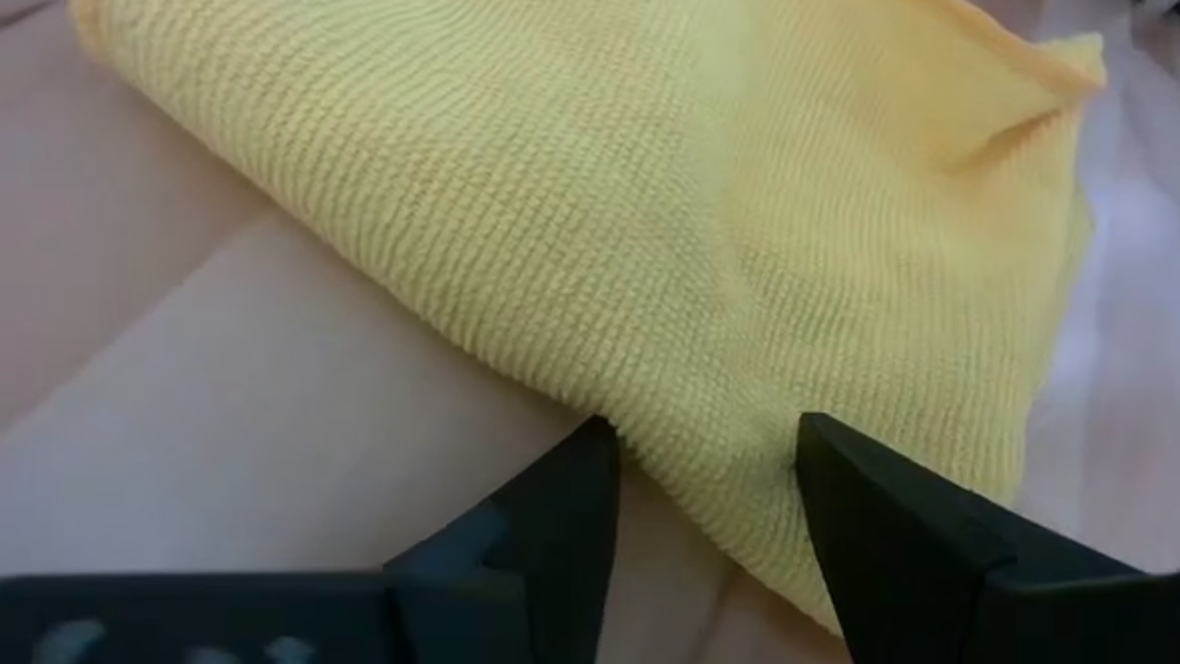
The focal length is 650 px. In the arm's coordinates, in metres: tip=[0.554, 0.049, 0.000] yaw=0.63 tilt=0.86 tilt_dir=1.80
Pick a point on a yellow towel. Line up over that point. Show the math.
Yellow towel: at (658, 204)
Going straight down, the gripper lands at: (703, 444)
Offset right in the image ≈ -0.017 m
Offset up in the image ≈ 0.032 m
Image right, in the arm's axes = (cos(yaw), sin(yaw)) = (cos(0.63), sin(0.63)) = (0.808, 0.589)
Image up, in the arm's axes = (-sin(yaw), cos(yaw)) = (-0.589, 0.808)
Move = offset right · image right + offset up · image up = -0.017 · (0.808, 0.589) + 0.032 · (-0.589, 0.808) = (-0.033, 0.016) m
New position = tip + move = (0.554, 0.049) + (-0.033, 0.016) = (0.521, 0.065) m
Length of the move = √((-0.033)² + 0.016²) = 0.037 m
Lined up before the move (within 0.02 m)? 0.037 ≥ 0.02, so no
